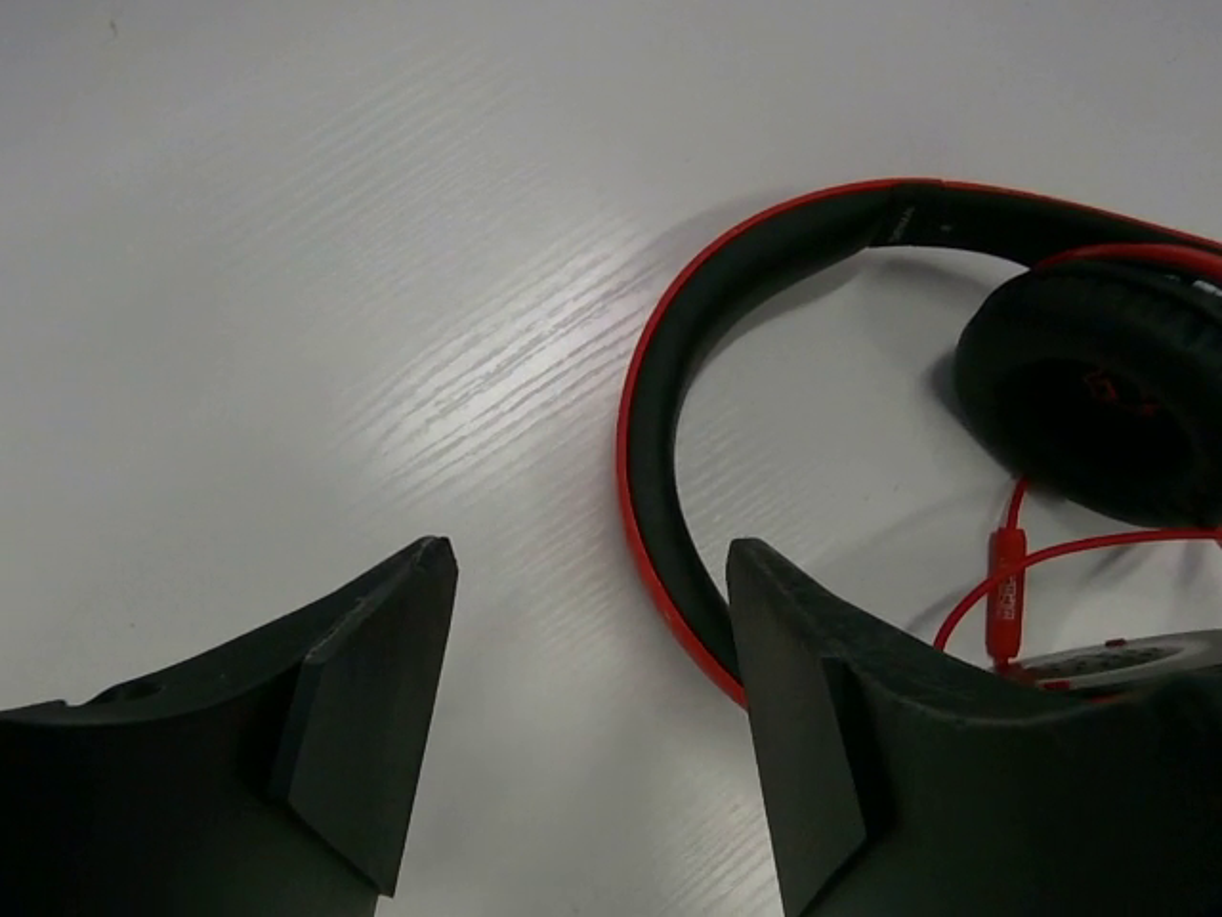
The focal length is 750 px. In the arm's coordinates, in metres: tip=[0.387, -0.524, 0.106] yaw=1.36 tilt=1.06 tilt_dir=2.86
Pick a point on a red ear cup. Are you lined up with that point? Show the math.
Red ear cup: at (1096, 409)
Spot straight below the gripper: (566, 566)
Error right in the picture ≈ 0.153 m
Error up in the picture ≈ 0.043 m
Picture right, in the arm's axes = (cos(yaw), sin(yaw)) = (cos(1.36), sin(1.36)) = (0.209, 0.978)
Picture up, in the arm's axes = (-sin(yaw), cos(yaw)) = (-0.978, 0.209)
Move = error right * picture right + error up * picture up = 0.153 * (0.209, 0.978) + 0.043 * (-0.978, 0.209) = (-0.010, 0.159) m
New position = tip + move = (0.387, -0.524) + (-0.010, 0.159) = (0.377, -0.365) m
Length of the move = sqrt((-0.010)^2 + 0.159^2) = 0.159 m
Lined up (within 0.02 m)? 0.159 >= 0.02, so no
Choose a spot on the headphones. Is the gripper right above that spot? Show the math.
Headphones: at (1037, 367)
Spot straight below the gripper: (566, 566)
Error right in the picture ≈ 0.132 m
Error up in the picture ≈ 0.054 m
Picture right, in the arm's axes = (cos(yaw), sin(yaw)) = (cos(1.36), sin(1.36)) = (0.209, 0.978)
Picture up, in the arm's axes = (-sin(yaw), cos(yaw)) = (-0.978, 0.209)
Move = error right * picture right + error up * picture up = 0.132 * (0.209, 0.978) + 0.054 * (-0.978, 0.209) = (-0.025, 0.140) m
New position = tip + move = (0.387, -0.524) + (-0.025, 0.140) = (0.362, -0.384) m
Length of the move = sqrt((-0.025)^2 + 0.140^2) = 0.142 m
Lined up (within 0.02 m)? 0.142 >= 0.02, so no
